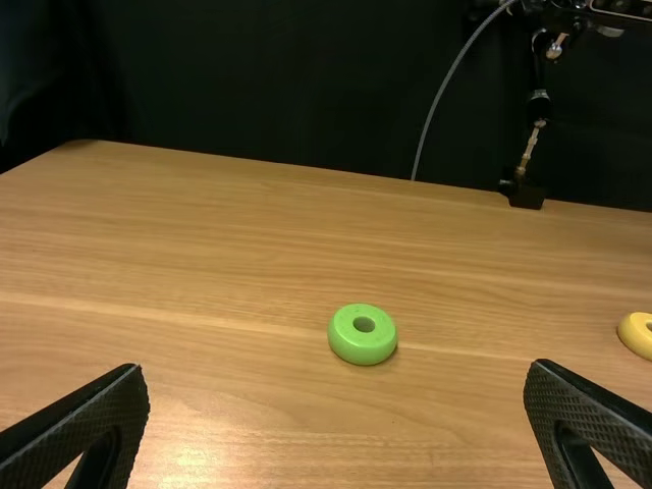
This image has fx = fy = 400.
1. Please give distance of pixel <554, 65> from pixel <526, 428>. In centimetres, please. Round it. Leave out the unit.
59
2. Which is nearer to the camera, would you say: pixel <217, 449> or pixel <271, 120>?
pixel <217, 449>
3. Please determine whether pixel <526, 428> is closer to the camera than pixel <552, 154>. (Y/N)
Y.
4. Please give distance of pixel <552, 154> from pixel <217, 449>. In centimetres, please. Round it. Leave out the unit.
71
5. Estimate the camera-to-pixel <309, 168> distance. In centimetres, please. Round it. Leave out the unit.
60
